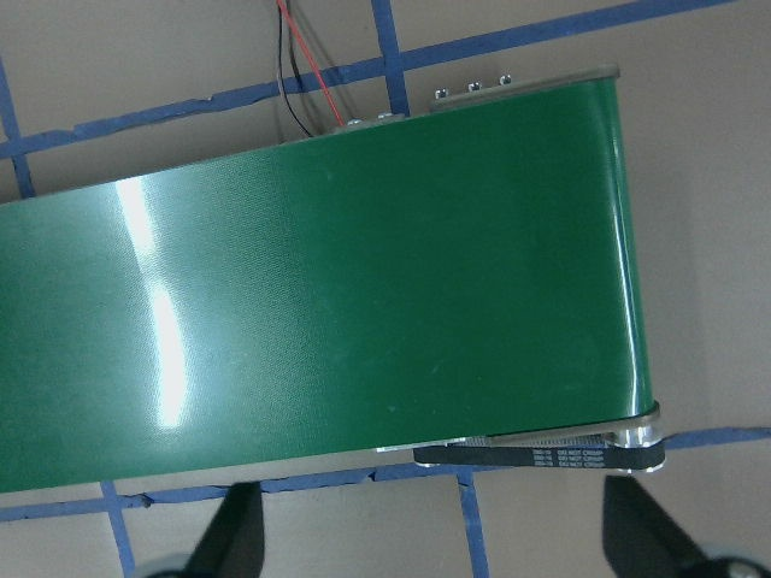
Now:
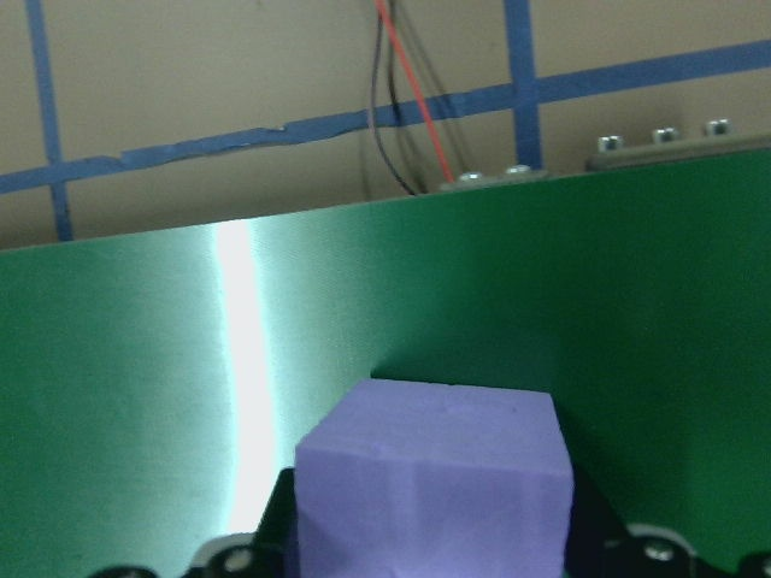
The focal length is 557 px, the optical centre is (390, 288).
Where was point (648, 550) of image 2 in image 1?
on the gripper
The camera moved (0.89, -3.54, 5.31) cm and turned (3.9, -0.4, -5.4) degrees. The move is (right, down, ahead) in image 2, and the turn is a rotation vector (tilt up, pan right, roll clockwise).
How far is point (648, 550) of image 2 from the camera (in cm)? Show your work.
Match in image 1: it moves with the camera, so can't triangulate
Estimated depth ~ 10.8 cm
